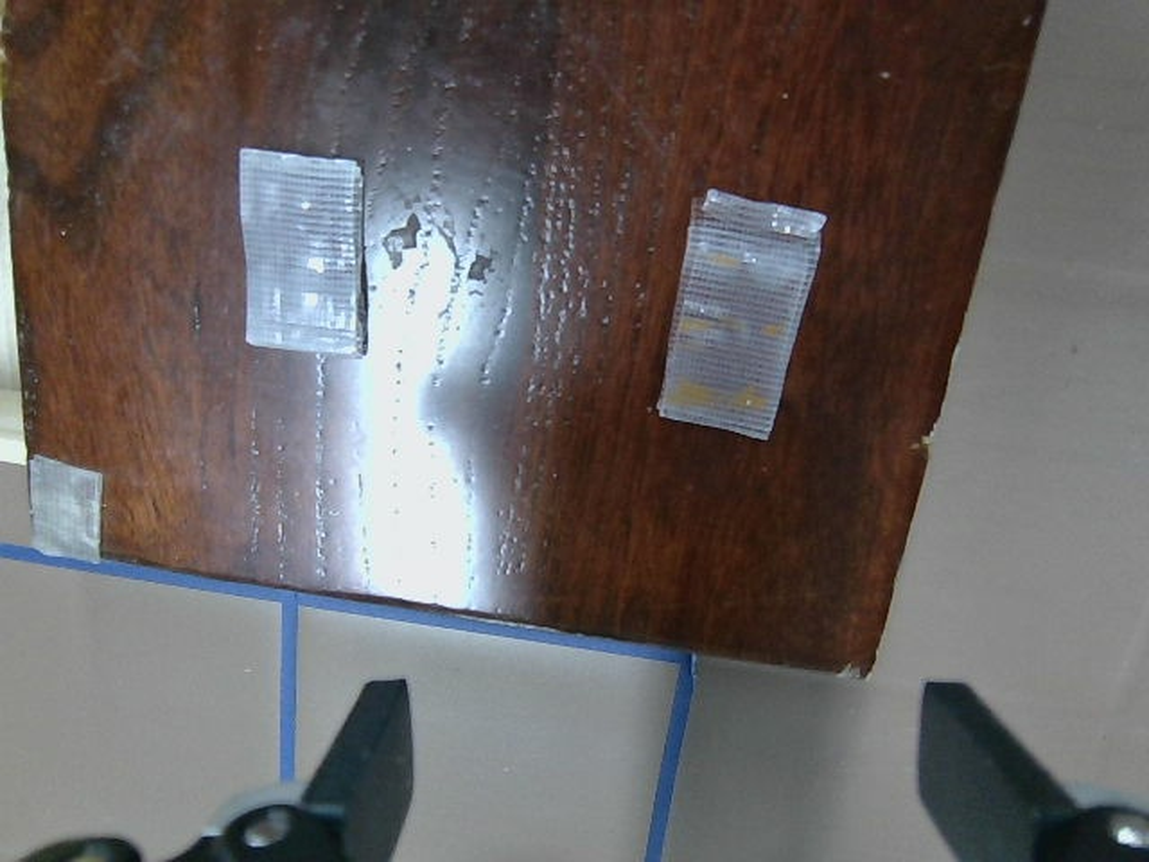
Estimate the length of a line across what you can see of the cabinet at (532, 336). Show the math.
Actual size ≈ 25.5 cm
Opposite edges: (20, 336), (957, 336)
Size in the image = 957 - 20 = 937 px
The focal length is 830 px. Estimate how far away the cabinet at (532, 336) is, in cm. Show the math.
Distance from the camera = focal length × actual size / size in the image = 830 × 25.5 / 937 = 22.6 cm
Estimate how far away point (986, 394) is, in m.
0.417
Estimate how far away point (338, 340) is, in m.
0.224
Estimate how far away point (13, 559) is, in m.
0.497
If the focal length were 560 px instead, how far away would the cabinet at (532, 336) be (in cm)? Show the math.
Distance from the camera = focal length × actual size / size in the image = 560 × 25.5 / 937 = 15.2 cm
